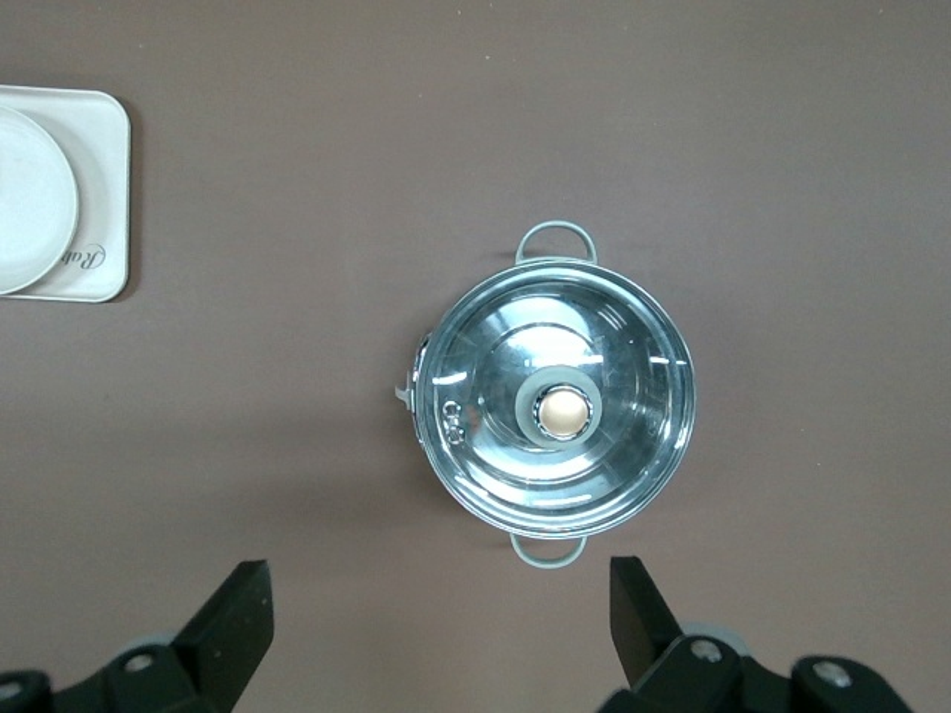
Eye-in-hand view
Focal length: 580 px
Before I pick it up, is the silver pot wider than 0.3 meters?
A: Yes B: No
B

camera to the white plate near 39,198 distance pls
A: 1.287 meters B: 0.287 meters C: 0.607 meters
C

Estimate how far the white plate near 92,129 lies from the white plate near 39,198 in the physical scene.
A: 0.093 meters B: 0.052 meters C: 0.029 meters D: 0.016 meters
A

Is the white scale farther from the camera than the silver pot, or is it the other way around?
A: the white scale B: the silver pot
A

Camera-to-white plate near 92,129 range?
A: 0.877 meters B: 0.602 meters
B

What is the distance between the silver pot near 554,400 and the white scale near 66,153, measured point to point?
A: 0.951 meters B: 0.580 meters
B

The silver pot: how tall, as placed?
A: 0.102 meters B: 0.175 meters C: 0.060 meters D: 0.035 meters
B

